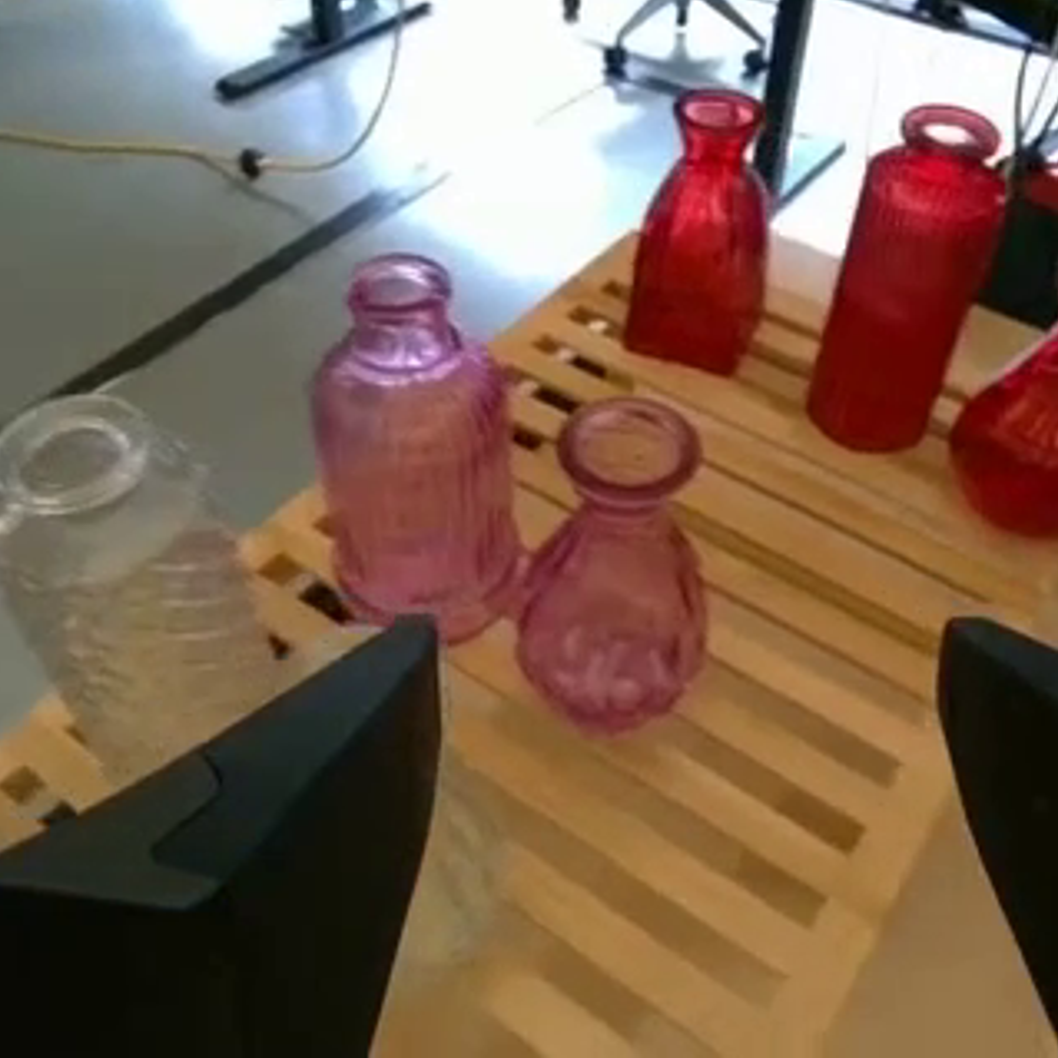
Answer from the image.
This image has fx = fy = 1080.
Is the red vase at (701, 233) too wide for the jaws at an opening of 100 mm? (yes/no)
no
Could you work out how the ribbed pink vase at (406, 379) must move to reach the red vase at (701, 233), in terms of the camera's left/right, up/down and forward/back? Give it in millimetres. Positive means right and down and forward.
[98, -72, 137]
